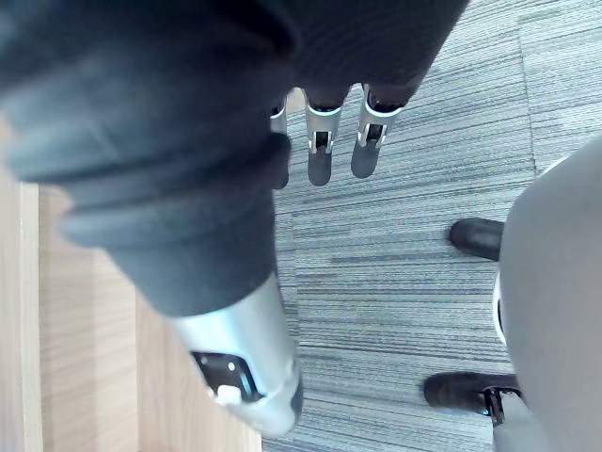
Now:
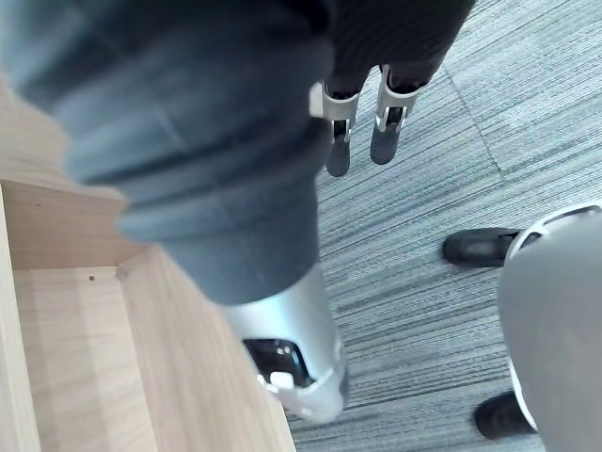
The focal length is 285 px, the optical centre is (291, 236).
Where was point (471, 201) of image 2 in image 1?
[496, 191]
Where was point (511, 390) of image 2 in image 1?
[465, 371]
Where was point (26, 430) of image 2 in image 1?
[31, 271]
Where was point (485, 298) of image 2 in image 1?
[473, 286]
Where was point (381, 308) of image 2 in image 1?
[372, 269]
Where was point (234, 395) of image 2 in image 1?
hidden
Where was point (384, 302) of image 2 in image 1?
[376, 265]
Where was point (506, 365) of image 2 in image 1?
[469, 349]
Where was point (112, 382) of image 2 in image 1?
[109, 267]
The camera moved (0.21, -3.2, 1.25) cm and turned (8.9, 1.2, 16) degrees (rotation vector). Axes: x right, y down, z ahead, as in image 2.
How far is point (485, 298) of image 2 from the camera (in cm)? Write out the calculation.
In image 1: (473, 286)
Lens distortion: small
Corrected for the turn = (473, 286) rotated by (-8.9, -1.2, -16) degrees = (482, 279)
Parallax in y = 279 - 298 = -19 px
Pixels from centre = 279 - 236 = 43 px
Depth = (focal length * move down - pixels from centre * move ahead) / parallax = (285 * (-3.2) - 43 * 1.25) / (-19) = (-912 - 53.75) / (-19) = -965.75 / (-19) = 50.8 cm
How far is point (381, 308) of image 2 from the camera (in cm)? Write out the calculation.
In image 1: (372, 269)
Lens distortion: small
Corrected for the turn = (372, 269) rotated by (-8.9, -1.2, -16) degrees = (380, 291)
Parallax in y = 291 - 308 = -17 px
Pixels from centre = 291 - 236 = 55 px
Depth = (focal length * move down - pixels from centre * move ahead) / parallax = (285 * (-3.2) - 55 * 1.25) / (-17) = (-912 - 68.75) / (-17) = -980.75 / (-17) = 57.7 cm
